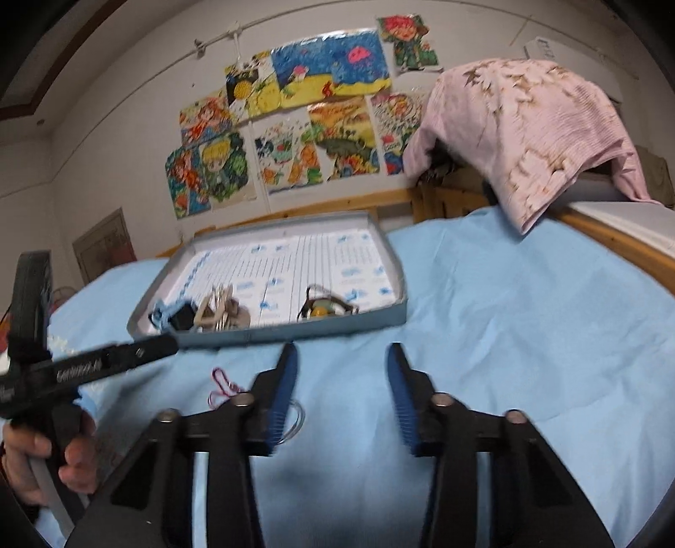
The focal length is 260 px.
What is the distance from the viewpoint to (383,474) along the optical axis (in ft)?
0.350

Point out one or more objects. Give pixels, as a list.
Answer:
- ring (295,417)

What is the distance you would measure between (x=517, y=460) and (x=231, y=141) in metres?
1.327

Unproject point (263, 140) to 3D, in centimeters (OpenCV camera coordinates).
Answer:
(-34.1, -65.2, 100.5)

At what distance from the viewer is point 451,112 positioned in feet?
1.363

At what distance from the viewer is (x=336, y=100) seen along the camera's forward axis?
91.7 cm

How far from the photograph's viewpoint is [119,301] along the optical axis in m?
0.324

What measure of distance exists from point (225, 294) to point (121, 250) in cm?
168.9

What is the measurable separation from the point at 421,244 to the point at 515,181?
0.548 feet

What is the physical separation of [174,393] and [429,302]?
274 millimetres

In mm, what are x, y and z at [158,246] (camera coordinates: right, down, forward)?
(-1071, -225, 1254)

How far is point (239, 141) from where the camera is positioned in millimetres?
1010

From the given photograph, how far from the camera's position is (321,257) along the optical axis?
379 mm

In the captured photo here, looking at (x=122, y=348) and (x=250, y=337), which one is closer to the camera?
(x=122, y=348)

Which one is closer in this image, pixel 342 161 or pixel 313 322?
pixel 313 322

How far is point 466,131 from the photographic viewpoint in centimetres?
38.3

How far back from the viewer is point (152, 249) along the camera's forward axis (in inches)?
49.79

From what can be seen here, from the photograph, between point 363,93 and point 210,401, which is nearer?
point 210,401
